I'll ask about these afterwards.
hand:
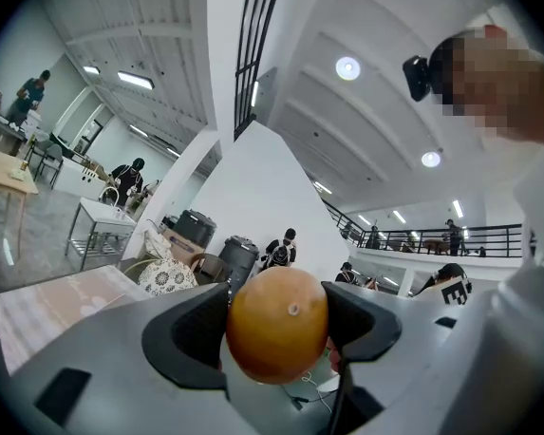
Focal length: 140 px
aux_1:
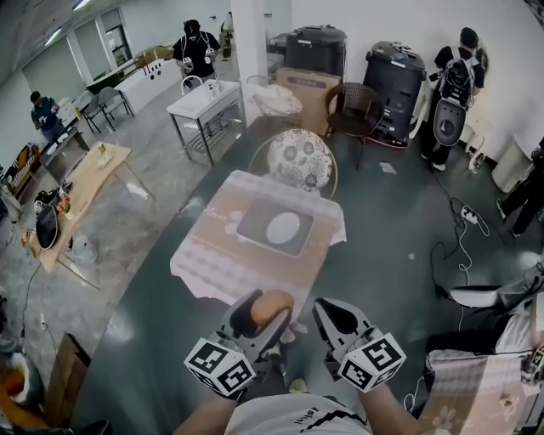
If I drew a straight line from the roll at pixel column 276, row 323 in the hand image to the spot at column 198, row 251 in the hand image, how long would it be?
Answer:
Approximately 200 centimetres.
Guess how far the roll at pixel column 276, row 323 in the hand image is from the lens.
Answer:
Roughly 10 centimetres from the viewpoint.
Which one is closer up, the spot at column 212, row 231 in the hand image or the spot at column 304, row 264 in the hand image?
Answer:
The spot at column 212, row 231 in the hand image, it seems.
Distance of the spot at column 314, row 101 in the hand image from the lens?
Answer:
I'd say 409 centimetres.
